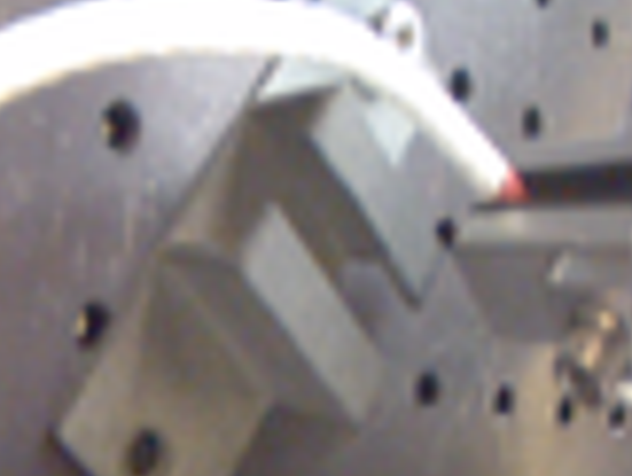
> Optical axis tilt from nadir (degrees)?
36
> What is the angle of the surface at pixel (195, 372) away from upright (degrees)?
89
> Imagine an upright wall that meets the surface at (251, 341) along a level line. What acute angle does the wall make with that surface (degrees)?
0
